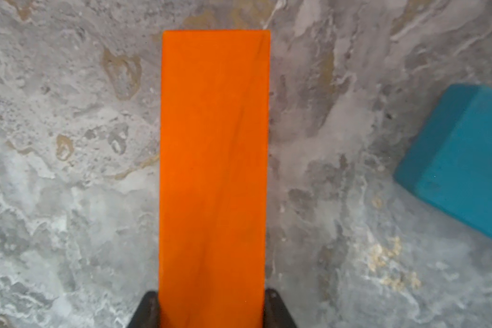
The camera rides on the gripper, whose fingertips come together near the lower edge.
lateral offset of the orange block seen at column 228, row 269 from the gripper fingers? Answer: Right: 0.004 metres.
camera image wise should i go up or down to be aiming at the orange block Answer: Up.
